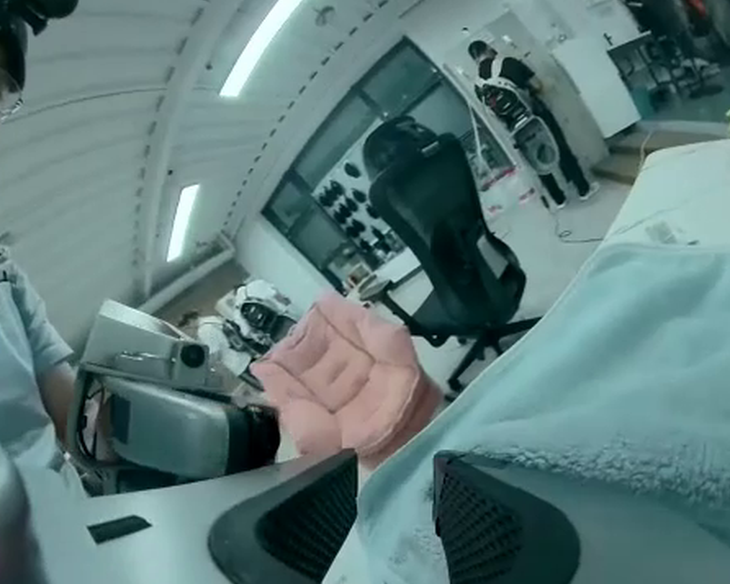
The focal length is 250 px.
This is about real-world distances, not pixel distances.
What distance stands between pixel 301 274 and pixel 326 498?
449.3 centimetres

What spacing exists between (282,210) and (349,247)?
4.630ft

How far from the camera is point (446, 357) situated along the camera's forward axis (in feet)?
4.874

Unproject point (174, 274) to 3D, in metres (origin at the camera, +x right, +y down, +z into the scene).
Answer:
(-3.057, -0.377, 3.569)

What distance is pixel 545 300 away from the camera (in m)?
1.195

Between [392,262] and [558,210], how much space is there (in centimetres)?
233.1

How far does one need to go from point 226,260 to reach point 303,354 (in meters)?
4.090

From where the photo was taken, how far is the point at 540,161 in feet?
5.446

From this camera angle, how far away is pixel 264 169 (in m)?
3.659

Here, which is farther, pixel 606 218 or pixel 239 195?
pixel 239 195

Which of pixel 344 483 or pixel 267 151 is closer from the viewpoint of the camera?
pixel 344 483

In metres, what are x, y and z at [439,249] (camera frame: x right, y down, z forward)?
(0.246, -0.147, 0.810)

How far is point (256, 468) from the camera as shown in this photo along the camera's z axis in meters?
0.069

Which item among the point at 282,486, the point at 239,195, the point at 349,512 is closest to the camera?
the point at 282,486

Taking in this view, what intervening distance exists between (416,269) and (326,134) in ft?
7.857

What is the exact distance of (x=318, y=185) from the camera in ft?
12.745

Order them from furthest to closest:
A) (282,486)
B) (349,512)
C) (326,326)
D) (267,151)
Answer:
(267,151) > (326,326) > (349,512) > (282,486)

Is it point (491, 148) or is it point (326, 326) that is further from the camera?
point (491, 148)

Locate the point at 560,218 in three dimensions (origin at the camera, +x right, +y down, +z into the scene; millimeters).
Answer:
(1606, -683, 1703)

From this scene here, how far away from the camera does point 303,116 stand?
312.3cm

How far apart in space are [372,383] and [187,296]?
13.112 ft

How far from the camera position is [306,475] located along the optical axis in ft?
0.222

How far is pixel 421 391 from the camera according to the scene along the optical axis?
87.4cm
